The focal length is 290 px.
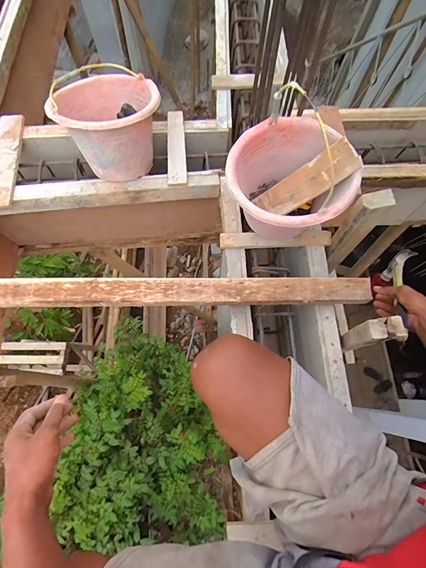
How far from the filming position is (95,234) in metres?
1.157

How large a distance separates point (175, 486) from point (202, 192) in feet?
5.219

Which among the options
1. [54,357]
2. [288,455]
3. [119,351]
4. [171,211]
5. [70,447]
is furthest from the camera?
[54,357]

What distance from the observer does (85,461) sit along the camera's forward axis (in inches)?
61.84

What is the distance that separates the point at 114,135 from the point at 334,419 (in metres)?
0.753

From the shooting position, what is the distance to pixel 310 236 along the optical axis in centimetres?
80.3

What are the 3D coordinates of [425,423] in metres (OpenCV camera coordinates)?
(1.466, 0.958, 2.009)

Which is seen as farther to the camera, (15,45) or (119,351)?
(119,351)

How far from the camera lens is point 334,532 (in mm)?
362

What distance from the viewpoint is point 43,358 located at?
251.0cm

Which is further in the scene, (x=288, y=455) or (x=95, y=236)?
(x=95, y=236)

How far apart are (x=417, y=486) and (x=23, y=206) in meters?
1.062

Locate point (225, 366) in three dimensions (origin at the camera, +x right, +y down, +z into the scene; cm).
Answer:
(1.8, 11.6, 41.0)

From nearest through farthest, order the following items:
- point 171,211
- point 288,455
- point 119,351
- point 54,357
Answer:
point 288,455
point 171,211
point 119,351
point 54,357

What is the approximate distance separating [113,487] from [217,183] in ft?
4.897

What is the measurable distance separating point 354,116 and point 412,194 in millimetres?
330

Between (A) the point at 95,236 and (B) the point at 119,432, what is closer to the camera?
(A) the point at 95,236

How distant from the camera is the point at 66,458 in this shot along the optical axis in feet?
4.973

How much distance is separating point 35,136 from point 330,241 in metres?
0.936

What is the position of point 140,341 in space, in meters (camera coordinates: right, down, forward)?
(-0.528, 0.420, 2.122)

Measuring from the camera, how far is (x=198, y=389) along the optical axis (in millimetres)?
432

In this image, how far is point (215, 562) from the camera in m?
0.417

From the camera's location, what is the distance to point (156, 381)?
2.111 metres
